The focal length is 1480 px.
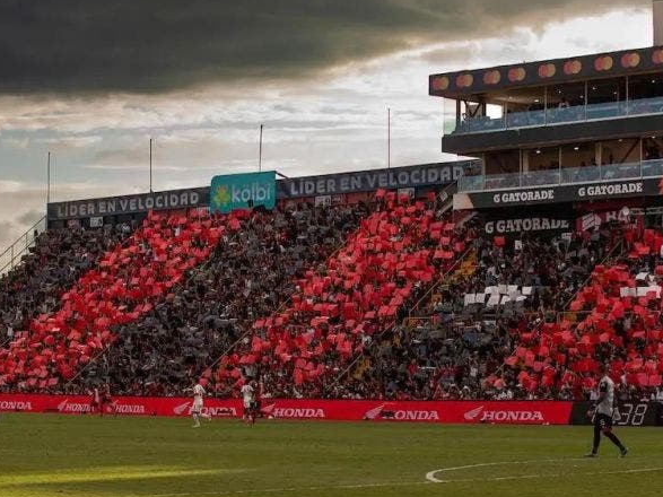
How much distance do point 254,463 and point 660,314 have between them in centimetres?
3663

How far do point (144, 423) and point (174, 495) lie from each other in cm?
3980

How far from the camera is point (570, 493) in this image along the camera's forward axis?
88.8 ft

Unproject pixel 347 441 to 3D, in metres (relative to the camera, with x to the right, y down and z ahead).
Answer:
(0.50, 6.11, 47.08)

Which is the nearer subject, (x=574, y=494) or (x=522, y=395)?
(x=574, y=494)

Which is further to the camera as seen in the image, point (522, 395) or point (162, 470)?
point (522, 395)

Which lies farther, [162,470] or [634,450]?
[634,450]

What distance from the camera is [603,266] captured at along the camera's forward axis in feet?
246

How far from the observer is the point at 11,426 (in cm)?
6044

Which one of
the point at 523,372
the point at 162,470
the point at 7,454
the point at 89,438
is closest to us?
the point at 162,470

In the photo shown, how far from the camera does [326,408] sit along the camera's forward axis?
71.1 m

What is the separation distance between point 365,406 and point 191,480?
39672mm

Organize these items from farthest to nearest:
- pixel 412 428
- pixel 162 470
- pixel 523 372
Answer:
pixel 523 372, pixel 412 428, pixel 162 470

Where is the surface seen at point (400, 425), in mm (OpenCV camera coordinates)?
(2869, 7362, 61777)

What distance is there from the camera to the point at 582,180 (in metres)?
79.4

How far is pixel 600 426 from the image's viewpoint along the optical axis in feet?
118

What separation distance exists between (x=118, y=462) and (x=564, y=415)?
98.1 ft

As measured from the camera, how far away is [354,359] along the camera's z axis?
78.1 meters

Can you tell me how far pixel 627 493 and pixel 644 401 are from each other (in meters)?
35.3

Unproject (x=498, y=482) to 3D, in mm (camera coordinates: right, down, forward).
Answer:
(3312, 4643, 29397)

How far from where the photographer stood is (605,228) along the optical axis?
79.4 m

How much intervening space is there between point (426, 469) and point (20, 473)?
8950mm

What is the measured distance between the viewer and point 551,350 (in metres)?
69.2
